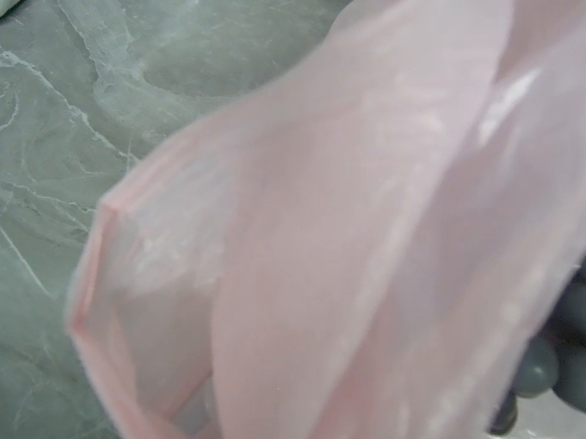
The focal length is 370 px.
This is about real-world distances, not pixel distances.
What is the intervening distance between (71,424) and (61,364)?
0.084 ft

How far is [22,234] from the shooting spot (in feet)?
0.644

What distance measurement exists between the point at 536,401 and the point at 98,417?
0.190m

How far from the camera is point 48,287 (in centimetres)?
18.5

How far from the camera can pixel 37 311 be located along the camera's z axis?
0.182 metres

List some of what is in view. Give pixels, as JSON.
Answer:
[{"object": "film", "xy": [407, 161]}]

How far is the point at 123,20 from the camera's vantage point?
24.9 cm

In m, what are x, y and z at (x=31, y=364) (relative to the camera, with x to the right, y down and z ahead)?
(-0.123, 0.064, 0.173)

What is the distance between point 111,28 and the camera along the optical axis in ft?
0.810

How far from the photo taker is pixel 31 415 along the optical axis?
16.5cm

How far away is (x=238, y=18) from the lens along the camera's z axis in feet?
0.802

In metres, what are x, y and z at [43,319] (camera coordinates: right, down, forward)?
(-0.123, 0.046, 0.180)

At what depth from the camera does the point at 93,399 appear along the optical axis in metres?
0.166

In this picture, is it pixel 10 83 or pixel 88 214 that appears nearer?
pixel 88 214

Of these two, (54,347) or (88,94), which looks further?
(88,94)

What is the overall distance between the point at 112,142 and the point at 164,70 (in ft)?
0.181

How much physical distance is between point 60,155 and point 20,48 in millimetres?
95
